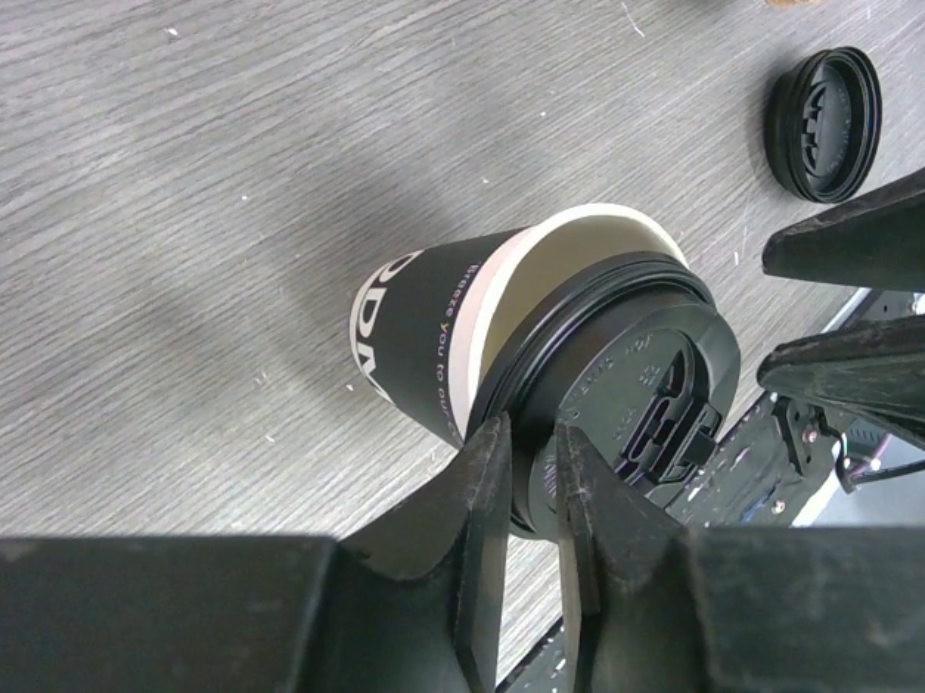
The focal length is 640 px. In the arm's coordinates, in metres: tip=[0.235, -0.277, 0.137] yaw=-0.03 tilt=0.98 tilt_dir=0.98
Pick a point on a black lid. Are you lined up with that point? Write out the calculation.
Black lid: at (820, 133)
Where the gripper would land if lowered straight down: (453, 413)
Error right in the image ≈ 0.302 m
Error up in the image ≈ 0.135 m
Image right, in the arm's axes = (cos(yaw), sin(yaw)) = (cos(-0.03), sin(-0.03)) = (1.000, -0.030)
Image up, in the arm's axes = (-sin(yaw), cos(yaw)) = (0.030, 1.000)
Move = error right * image right + error up * image up = 0.302 * (1.000, -0.030) + 0.135 * (0.030, 1.000) = (0.306, 0.126) m
New position = tip + move = (0.235, -0.277) + (0.306, 0.126) = (0.541, -0.151) m
Length of the move = sqrt(0.306^2 + 0.126^2) = 0.331 m
Lined up (within 0.02 m)? 0.331 >= 0.02, so no
